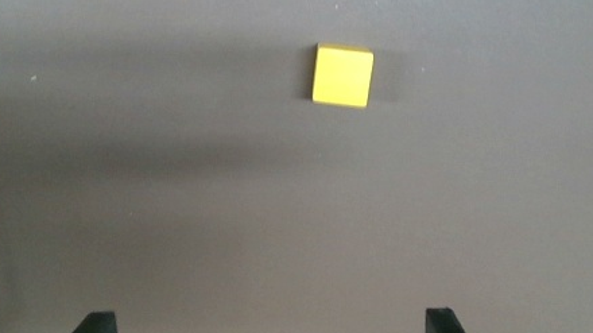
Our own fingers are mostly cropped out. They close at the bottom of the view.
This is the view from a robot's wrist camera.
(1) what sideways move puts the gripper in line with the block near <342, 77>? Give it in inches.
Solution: right 2 inches
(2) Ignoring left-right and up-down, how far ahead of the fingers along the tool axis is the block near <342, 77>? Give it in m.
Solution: roughly 0.32 metres
